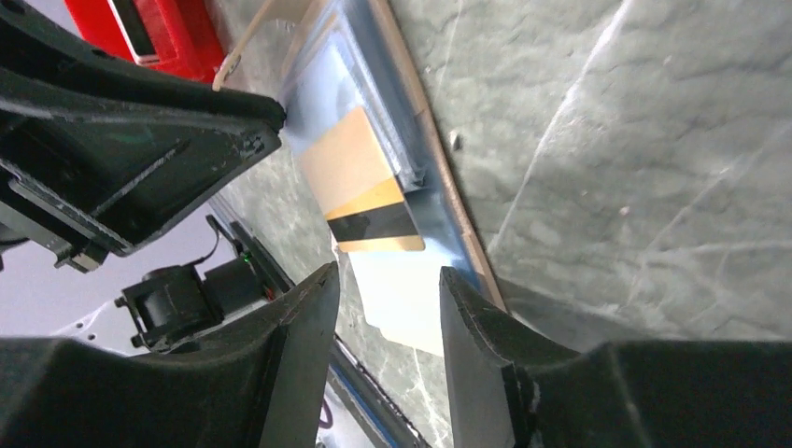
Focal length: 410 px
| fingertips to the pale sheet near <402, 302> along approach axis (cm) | 1.5 |
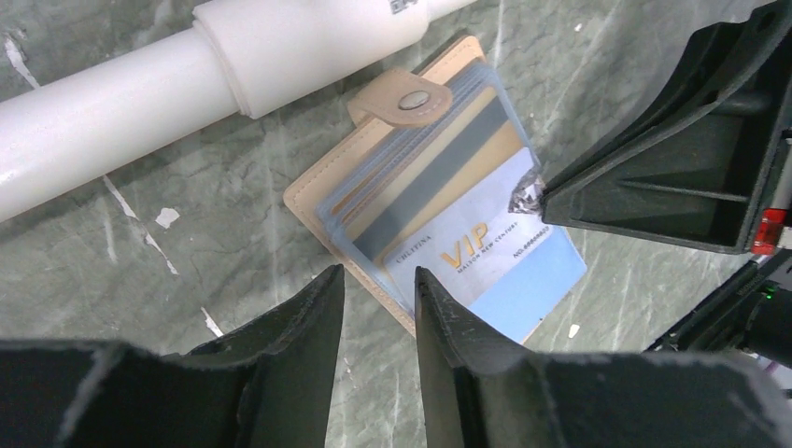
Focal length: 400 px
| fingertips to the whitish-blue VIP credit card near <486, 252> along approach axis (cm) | 3.1 |
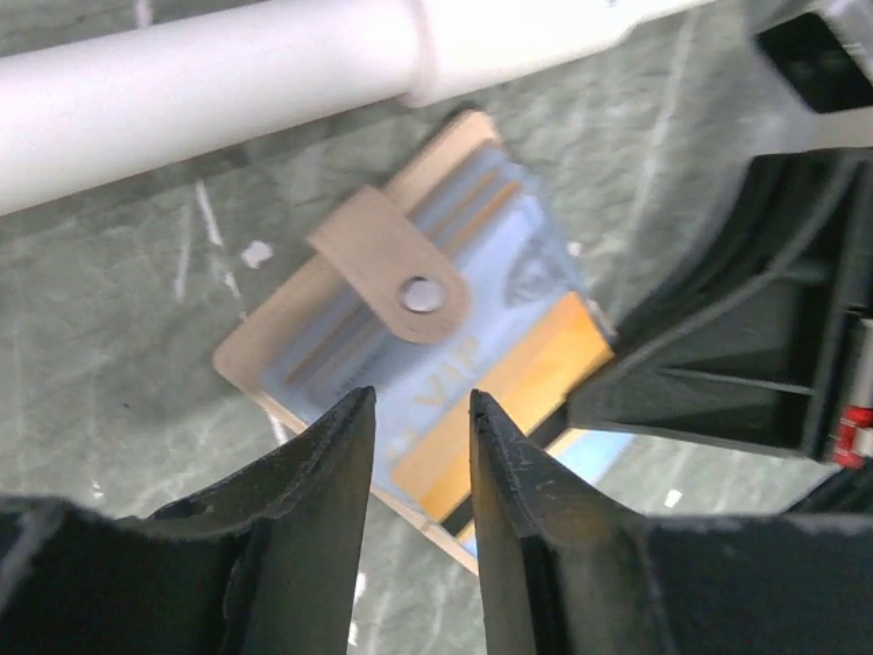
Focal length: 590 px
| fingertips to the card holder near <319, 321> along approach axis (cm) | 2.7 |
